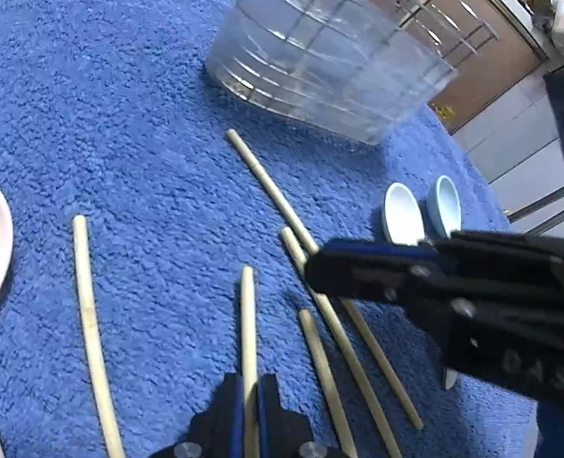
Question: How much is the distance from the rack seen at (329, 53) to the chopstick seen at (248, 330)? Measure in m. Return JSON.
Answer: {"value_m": 0.147}

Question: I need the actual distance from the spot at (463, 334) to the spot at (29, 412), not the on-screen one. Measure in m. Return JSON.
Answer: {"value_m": 0.136}

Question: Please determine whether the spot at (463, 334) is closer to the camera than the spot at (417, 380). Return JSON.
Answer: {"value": true}

